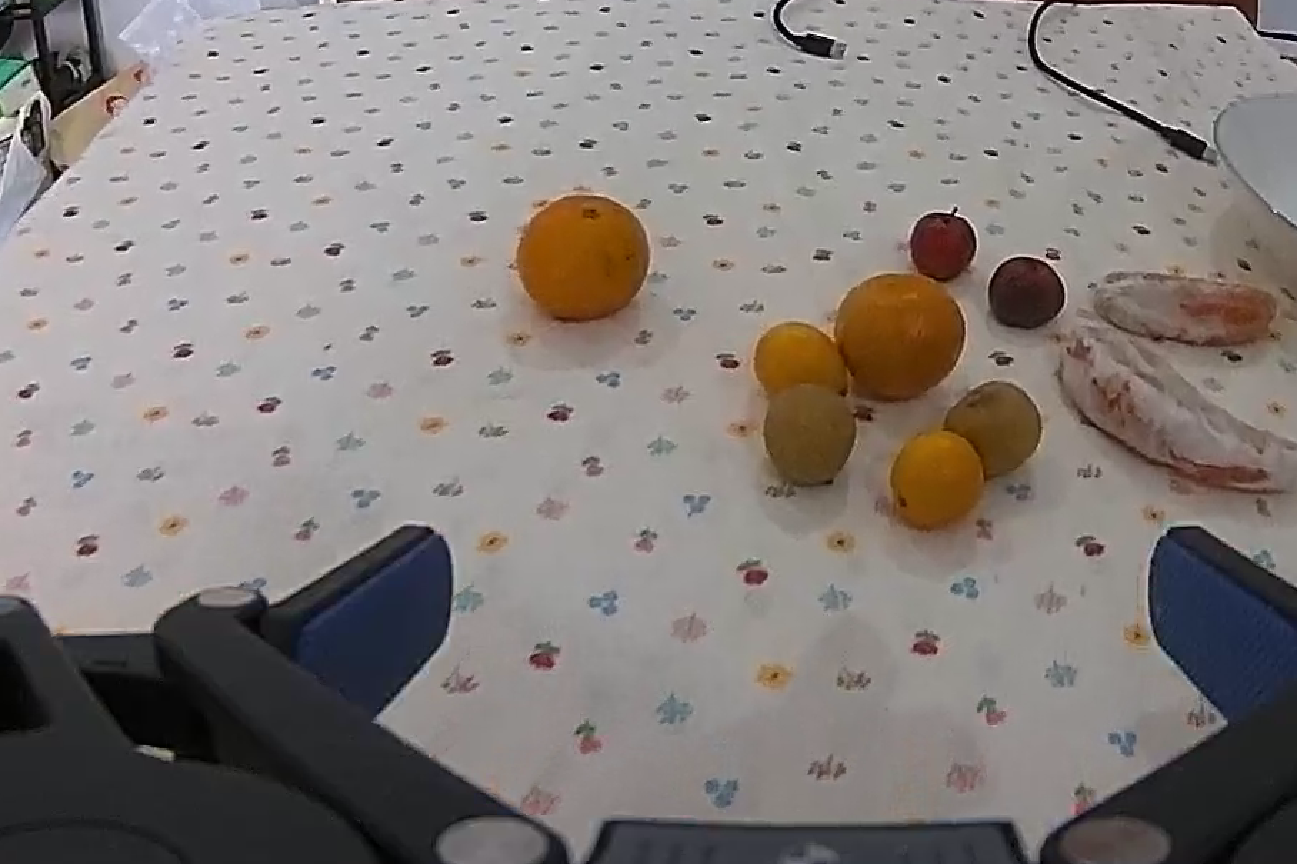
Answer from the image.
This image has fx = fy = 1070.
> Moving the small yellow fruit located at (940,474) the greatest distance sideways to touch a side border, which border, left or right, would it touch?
Left.
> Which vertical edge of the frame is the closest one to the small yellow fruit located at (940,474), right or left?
Right.
